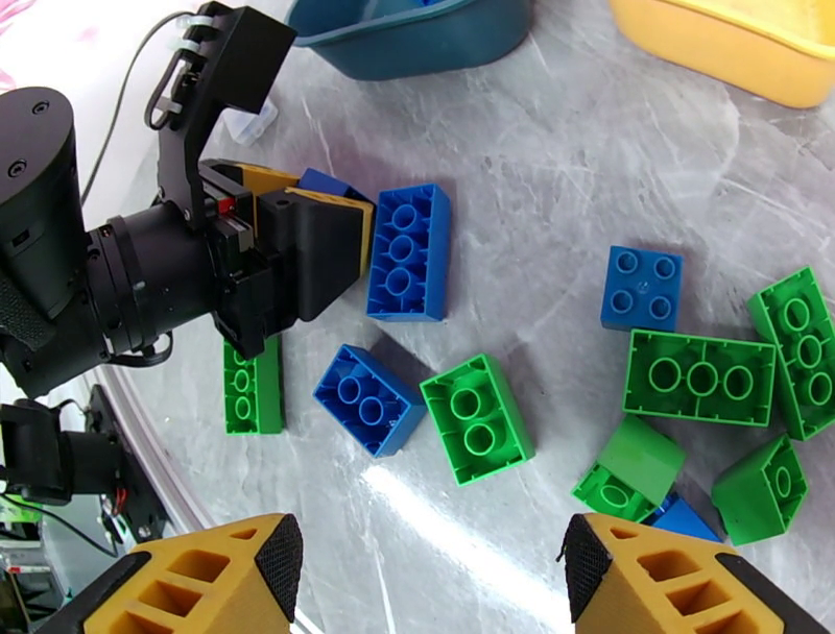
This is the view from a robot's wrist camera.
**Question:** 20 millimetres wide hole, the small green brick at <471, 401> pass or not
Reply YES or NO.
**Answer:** NO

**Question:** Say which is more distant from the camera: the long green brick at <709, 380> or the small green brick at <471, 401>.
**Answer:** Farther: the small green brick

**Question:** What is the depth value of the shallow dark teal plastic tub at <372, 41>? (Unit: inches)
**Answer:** About 8.1 inches from the camera.

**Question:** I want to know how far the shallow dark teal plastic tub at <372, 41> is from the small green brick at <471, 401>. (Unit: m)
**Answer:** I get 0.196 metres.

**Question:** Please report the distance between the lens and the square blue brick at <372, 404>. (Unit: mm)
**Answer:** Close to 204 millimetres.

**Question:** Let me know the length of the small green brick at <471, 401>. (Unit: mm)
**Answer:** 49 millimetres, roughly.

